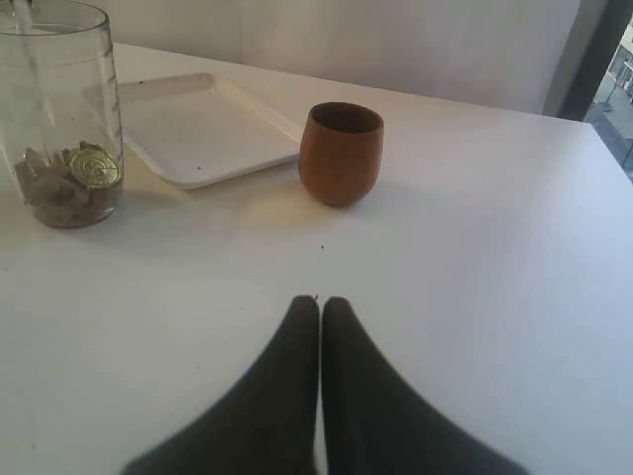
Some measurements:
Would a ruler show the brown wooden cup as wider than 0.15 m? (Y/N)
N.

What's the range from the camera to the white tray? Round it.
Around 0.54 m.

